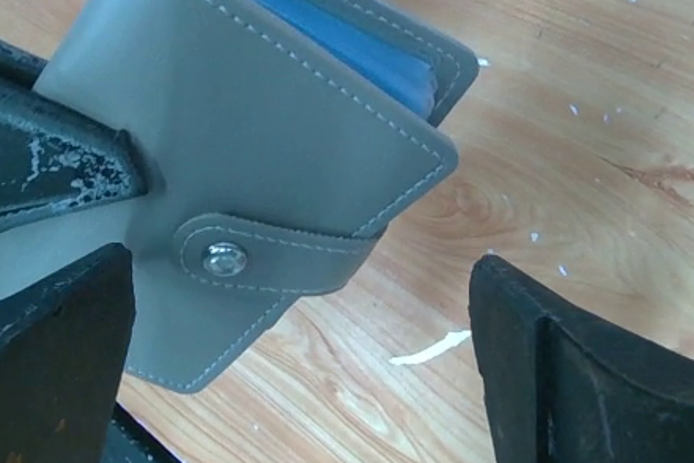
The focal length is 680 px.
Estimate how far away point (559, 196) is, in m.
0.230
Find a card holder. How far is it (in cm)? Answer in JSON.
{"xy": [233, 54], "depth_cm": 12.1}
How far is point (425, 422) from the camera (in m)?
0.249
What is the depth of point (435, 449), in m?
0.247
